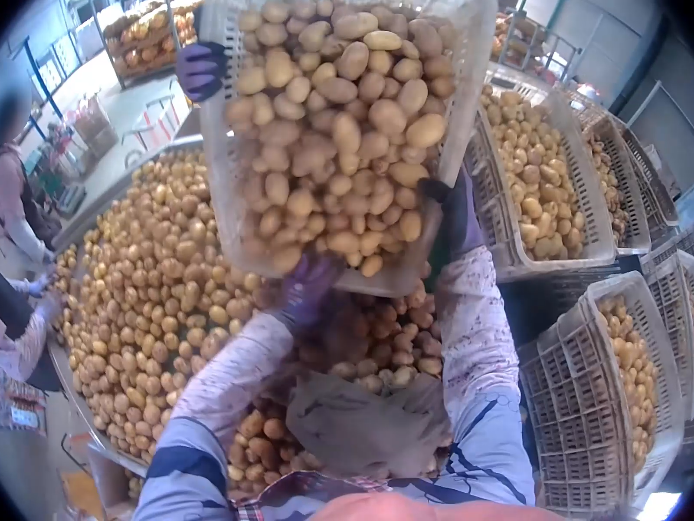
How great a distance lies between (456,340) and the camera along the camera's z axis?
34.6 cm

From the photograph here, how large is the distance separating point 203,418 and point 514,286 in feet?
2.17

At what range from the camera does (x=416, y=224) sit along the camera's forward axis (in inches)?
15.78

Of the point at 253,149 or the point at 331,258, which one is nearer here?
the point at 253,149

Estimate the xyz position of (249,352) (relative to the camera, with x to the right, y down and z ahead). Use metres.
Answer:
(-0.139, 0.131, 0.347)

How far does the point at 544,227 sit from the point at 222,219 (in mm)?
622

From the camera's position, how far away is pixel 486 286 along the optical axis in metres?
0.32

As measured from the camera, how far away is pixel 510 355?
0.29 metres

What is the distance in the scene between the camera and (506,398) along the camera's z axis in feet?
0.82

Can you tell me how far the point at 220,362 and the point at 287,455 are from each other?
26.2 cm

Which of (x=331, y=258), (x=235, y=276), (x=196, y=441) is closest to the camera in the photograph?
(x=196, y=441)

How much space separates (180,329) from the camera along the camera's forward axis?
53.8cm

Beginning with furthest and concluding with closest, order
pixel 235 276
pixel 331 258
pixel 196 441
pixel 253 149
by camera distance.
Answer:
1. pixel 235 276
2. pixel 331 258
3. pixel 253 149
4. pixel 196 441

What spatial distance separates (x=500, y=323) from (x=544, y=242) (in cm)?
27.0

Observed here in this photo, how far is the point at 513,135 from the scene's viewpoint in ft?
1.52

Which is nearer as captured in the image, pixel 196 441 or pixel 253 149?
pixel 196 441

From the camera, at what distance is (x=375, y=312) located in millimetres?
558

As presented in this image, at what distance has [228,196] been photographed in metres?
0.41

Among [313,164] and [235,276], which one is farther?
[235,276]

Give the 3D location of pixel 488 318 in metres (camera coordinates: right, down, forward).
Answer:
(0.190, 0.077, 0.316)

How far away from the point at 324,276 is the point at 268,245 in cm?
13.7

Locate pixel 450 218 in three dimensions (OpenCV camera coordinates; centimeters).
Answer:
(14.5, -5.9, 35.1)

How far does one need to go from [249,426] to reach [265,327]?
0.23 meters
